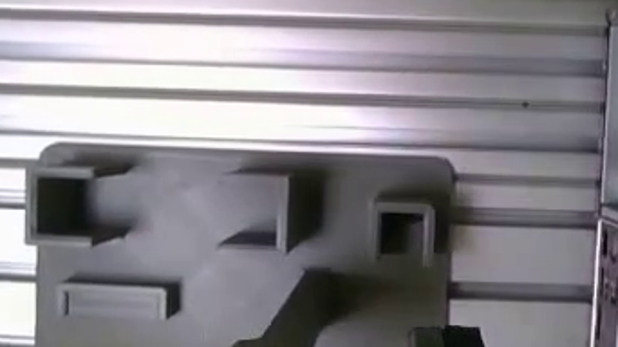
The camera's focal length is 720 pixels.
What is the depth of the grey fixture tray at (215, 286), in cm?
37.9
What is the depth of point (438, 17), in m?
0.369
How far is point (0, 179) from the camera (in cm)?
38.2
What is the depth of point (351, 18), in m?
0.371
